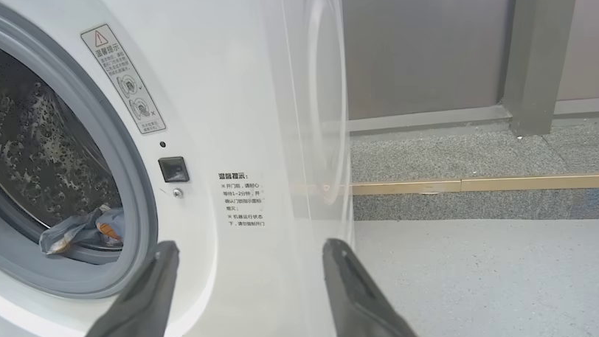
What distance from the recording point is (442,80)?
3.678ft

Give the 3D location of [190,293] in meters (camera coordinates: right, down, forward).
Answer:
(-0.112, 0.129, 0.354)

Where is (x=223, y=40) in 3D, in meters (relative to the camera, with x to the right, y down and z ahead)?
(-0.046, -0.076, 0.219)

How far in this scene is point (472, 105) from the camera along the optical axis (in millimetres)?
1143

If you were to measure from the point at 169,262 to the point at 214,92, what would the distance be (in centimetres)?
16.3

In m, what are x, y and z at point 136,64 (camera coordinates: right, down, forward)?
(-0.117, -0.074, 0.251)

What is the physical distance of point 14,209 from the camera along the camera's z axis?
0.451 meters

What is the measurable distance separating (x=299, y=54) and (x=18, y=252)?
437 millimetres

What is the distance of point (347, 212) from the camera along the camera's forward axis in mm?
637

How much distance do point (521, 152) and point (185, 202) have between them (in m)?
0.960

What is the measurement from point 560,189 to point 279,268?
85.5cm

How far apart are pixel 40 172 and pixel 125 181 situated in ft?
1.312

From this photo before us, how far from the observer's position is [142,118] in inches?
10.71

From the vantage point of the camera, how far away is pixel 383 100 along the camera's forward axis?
1.166 meters

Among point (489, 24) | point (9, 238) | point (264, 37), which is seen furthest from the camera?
point (489, 24)

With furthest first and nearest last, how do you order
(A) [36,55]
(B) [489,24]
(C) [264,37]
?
(B) [489,24] > (A) [36,55] > (C) [264,37]

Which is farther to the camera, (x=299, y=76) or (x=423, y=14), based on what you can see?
(x=423, y=14)

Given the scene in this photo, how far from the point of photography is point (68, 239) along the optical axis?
0.453 m

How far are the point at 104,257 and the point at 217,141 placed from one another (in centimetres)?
31.8

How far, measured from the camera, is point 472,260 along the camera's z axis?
0.833 m

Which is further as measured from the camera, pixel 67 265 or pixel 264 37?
pixel 67 265

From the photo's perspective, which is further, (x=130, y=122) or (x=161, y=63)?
(x=130, y=122)

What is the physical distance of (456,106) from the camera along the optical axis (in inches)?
45.29
